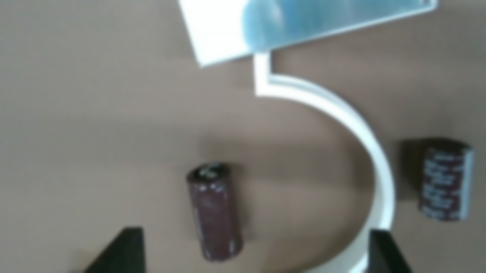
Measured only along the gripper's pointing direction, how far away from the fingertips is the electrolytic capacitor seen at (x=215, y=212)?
85 mm
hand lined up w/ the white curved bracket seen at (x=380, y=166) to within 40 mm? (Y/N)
N
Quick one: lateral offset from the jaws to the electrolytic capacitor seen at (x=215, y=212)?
left: 32 mm
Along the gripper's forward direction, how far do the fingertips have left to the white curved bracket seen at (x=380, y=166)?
74 mm
